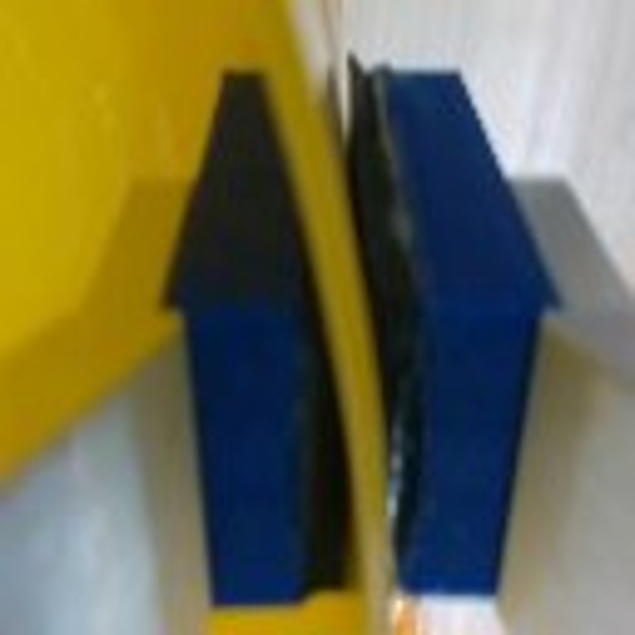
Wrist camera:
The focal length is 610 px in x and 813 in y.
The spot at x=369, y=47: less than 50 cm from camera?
yes
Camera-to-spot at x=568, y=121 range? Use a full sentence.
From the lens, the spot at x=568, y=121 is about 31.8 cm away.
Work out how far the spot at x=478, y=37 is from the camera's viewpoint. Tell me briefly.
The spot at x=478, y=37 sits 30.5 cm from the camera.
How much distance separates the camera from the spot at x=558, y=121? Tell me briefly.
The depth at the spot at x=558, y=121 is 31.8 cm.
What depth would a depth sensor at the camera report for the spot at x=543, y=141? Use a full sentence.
From where the picture was taken, the spot at x=543, y=141 is about 32.1 cm away.
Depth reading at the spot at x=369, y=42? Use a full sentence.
The distance from the camera to the spot at x=369, y=42 is 30.1 cm.
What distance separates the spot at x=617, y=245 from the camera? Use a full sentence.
Seen from the camera, the spot at x=617, y=245 lies at a depth of 34.0 cm.
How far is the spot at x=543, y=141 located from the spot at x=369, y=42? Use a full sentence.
The distance of the spot at x=543, y=141 from the spot at x=369, y=42 is about 10.0 cm.
